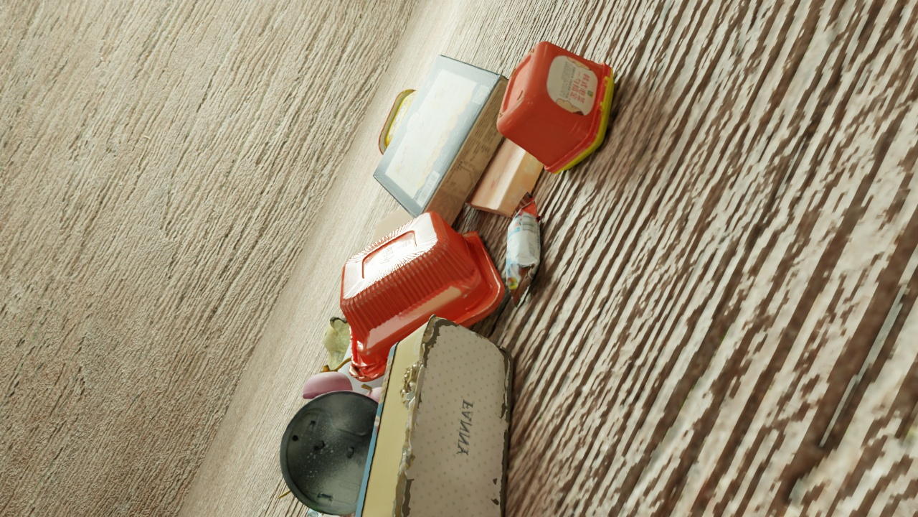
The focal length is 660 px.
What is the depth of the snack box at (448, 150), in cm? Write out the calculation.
Opposite edges: (490, 70), (411, 215)
True span ≈ 19.5 cm
Span in pixels = √((490 - 411)² + (215 - 70)²) = 165 px
Distance from the camera = focal length · true span / span in pixels = 660 · 19.5 / 165 = 78.0 cm
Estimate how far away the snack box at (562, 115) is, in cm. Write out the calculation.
Opposite edges: (593, 61), (550, 172)
True span ≈ 10.4 cm
Span in pixels = √((593 - 550)² + (172 - 61)²) = 119 px
Distance from the camera = focal length · true span / span in pixels = 660 · 10.4 / 119 = 57.7 cm
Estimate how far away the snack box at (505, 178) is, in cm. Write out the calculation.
Opposite edges: (521, 148), (483, 210)
True span ≈ 8.0 cm
Span in pixels = √((521 - 483)² + (210 - 148)²) = 73 px
Distance from the camera = focal length · true span / span in pixels = 660 · 8.0 / 73 = 72.3 cm
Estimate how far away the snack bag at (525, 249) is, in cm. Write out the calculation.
Opposite edges: (525, 194), (518, 306)
True span ≈ 9.8 cm
Span in pixels = √((525 - 518)² + (306 - 194)²) = 112 px
Distance from the camera = focal length · true span / span in pixels = 660 · 9.8 / 112 = 57.8 cm
